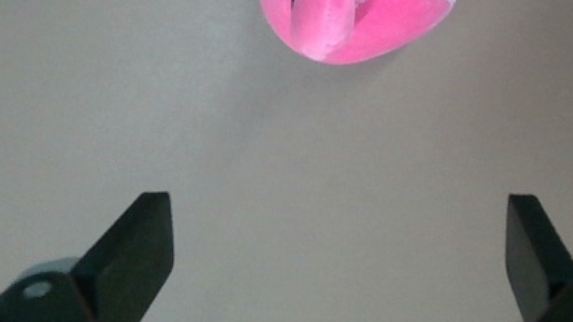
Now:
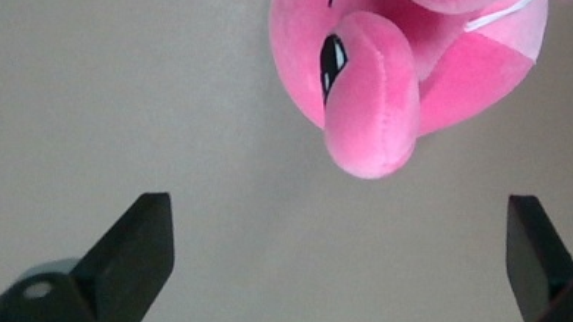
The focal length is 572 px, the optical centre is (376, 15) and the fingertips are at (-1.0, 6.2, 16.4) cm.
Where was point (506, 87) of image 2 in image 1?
[427, 20]
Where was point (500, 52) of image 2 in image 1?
out of view
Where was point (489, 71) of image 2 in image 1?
[412, 2]
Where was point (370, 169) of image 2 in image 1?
[318, 49]
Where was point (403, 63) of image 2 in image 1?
out of view
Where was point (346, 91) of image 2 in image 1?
out of view
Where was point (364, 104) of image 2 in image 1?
[315, 3]
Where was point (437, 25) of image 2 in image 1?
out of view
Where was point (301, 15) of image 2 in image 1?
out of view
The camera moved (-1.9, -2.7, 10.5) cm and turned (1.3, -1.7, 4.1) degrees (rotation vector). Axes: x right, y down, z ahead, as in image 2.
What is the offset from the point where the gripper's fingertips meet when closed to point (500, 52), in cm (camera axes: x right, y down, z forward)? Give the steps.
In image 1: out of view, so can't triangulate
Depth by eye ≈ 25.4 cm
Right of the camera = (x − centre x) × depth ÷ focal length = (500 − 376) × 25.4 ÷ 572 = 5.5 cm
Down from the camera = (y − centre y) × depth ÷ focal length = (52 − 15) × 25.4 ÷ 572 = 1.6 cm
From the fingertips = (right, down, depth) − fingertips = (5.5, 1.6, 25.4) − (-1.0, 6.2, 16.4) = (6.5, -4.6, 9.0) cm
Would the fingertips close on that exact spot? no
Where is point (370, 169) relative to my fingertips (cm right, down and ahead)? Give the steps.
In image 1: (318, 49)
Lens distortion: small
With the camera's turn undone = (318, 49) rotated by (-1.3, 1.7, -4.1) degrees = (338, 65)
Parallax in y = 65 − 169 = -104 px
Pixels from centre = 65 − 15 = 50 px
Depth = (focal length × move down − pixels from centre × move ahead) ÷ parallax = (572 × (-2.7) − 50 × 10.5) ÷ (-104) = (-1544.4 − 525) ÷ (-104) = -2069.4 ÷ (-104) = 19.9 cm
Right of the camera = (x − centre x) × depth ÷ focal length = (370 − 376) × 19.9 ÷ 572 = -0.2 cm
Down from the camera = (y − centre y) × depth ÷ focal length = (169 − 15) × 19.9 ÷ 572 = 5.4 cm
From the fingertips = (right, down, depth) − fingertips = (-0.2, 5.4, 19.9) − (-1.0, 6.2, 16.4) = (0.8, -0.8, 3.5) cm
Would the fingertips close on that exact spot? no
